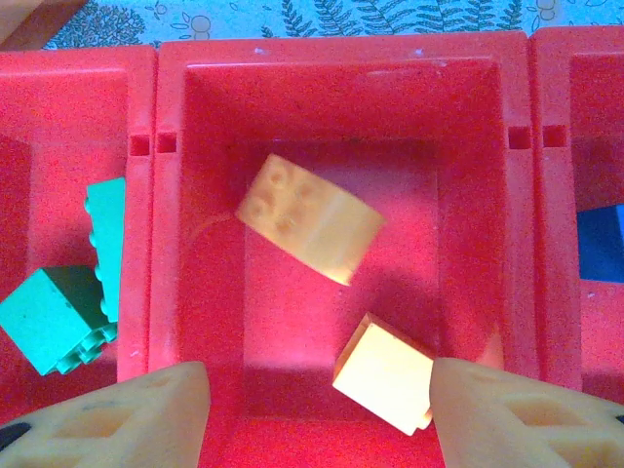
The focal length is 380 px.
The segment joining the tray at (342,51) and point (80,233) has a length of 0.169 metres.
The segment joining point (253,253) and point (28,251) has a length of 0.124 metres.
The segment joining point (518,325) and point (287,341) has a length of 0.112 metres.
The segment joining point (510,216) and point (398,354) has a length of 0.074 metres.
